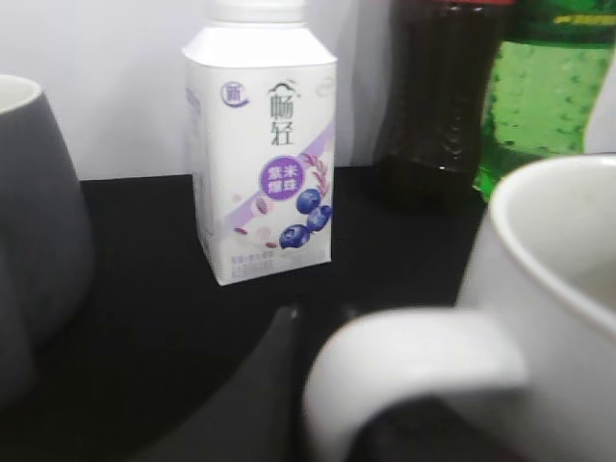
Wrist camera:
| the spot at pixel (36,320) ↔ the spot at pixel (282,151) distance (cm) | 10.3 |
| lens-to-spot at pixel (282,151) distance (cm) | 18.8 |
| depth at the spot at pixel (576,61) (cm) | 24.1 |
